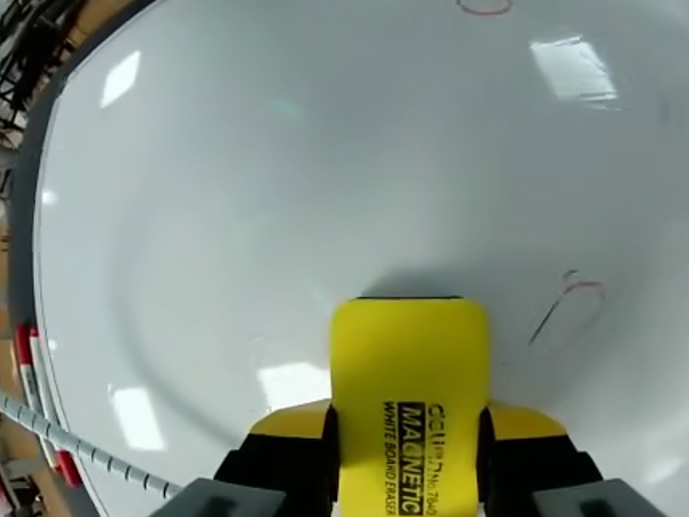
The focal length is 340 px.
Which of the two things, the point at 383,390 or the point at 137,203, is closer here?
the point at 383,390

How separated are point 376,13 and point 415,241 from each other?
12.4cm

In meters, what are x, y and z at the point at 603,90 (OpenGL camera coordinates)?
(0.118, 0.082, -0.111)

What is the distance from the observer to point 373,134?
0.444 feet

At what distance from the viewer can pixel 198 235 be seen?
15.2cm

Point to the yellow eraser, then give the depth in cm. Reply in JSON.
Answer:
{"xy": [410, 431], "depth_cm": 8.8}

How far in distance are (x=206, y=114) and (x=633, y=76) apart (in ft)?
0.745

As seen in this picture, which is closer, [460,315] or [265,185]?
[460,315]

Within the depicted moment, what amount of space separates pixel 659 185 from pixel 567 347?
8.9 centimetres

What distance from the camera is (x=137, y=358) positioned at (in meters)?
0.156

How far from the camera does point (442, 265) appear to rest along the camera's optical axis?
0.402ft

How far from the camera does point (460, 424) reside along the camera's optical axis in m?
0.085

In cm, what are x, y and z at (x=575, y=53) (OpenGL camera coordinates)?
(10.9, 10.4, -11.5)

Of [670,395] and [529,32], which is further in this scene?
[529,32]

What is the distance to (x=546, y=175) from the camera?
11.5 cm

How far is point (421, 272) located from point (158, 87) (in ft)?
0.659

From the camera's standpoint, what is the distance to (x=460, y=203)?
0.405ft

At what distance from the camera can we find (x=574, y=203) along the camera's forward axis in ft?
0.365
